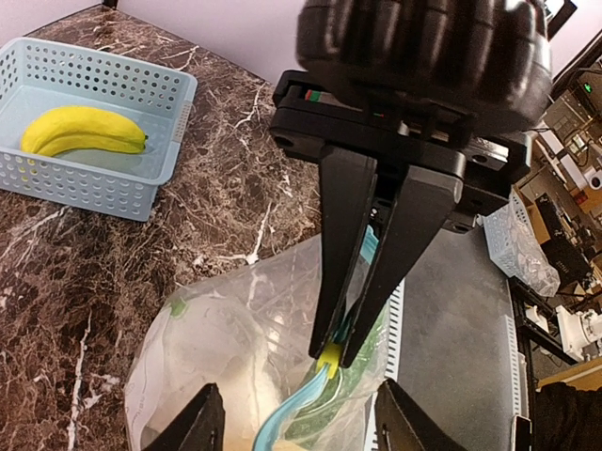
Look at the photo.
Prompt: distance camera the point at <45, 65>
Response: The point at <45, 65> is at a depth of 12.9in.

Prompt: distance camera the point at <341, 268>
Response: The point at <341, 268> is at a depth of 4.3in.

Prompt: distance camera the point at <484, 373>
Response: The point at <484, 373> is at a depth of 18.5in.

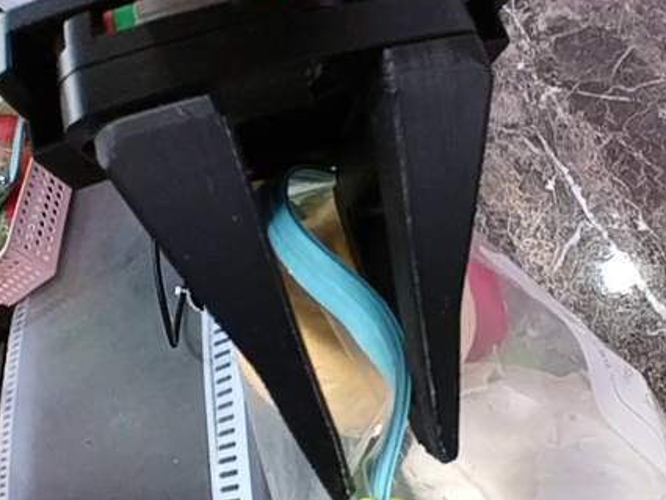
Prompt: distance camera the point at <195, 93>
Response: The point at <195, 93> is at a depth of 3.1in.

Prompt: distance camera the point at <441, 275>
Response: The point at <441, 275> is at a depth of 3.5in.

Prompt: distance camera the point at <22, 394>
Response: The point at <22, 394> is at a depth of 22.2in.

